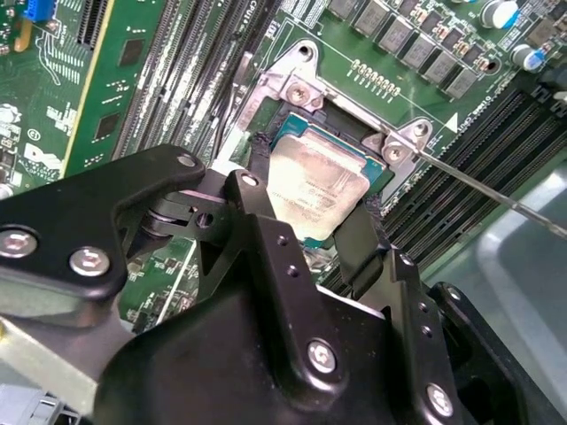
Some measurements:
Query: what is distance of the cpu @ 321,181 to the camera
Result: 14.4 centimeters
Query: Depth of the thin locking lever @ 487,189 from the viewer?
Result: 10.8 centimeters
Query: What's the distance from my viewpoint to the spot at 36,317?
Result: 5.7 centimeters
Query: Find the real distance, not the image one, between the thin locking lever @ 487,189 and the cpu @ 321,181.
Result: 6.0 centimeters
